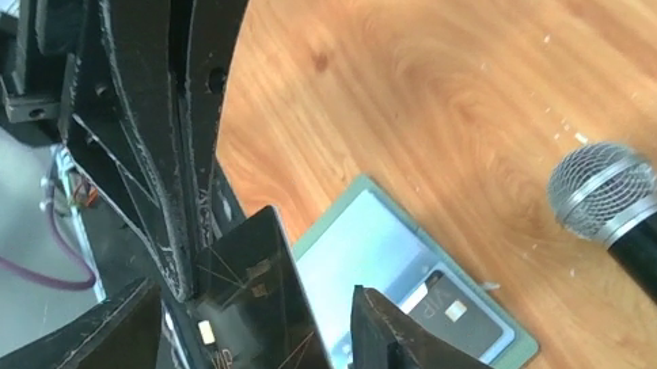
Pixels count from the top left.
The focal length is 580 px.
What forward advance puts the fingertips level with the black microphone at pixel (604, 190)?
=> 10.8 cm
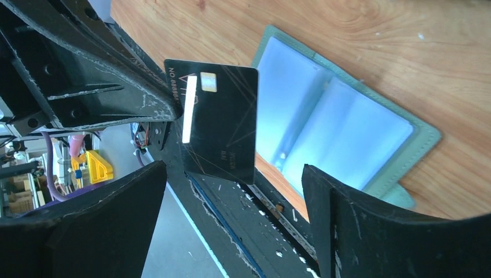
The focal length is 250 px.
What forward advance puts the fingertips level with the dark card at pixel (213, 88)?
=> 2.8 cm
